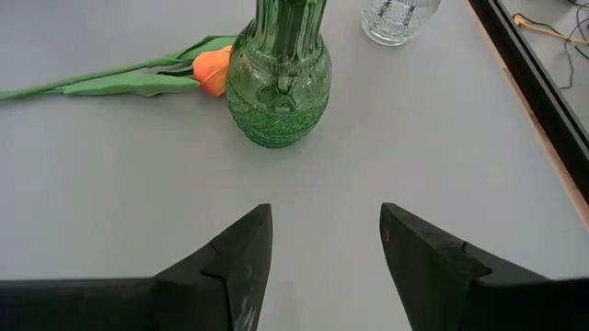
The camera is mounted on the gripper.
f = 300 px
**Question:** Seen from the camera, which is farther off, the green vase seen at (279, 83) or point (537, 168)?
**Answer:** point (537, 168)

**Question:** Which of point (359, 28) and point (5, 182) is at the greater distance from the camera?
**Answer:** point (359, 28)

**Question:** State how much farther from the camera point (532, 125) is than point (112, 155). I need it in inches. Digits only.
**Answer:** 3.4

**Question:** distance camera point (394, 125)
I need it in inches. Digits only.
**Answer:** 10.7

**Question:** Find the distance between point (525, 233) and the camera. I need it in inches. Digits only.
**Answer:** 9.6

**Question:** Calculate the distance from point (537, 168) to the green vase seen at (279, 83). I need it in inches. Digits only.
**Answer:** 10.3

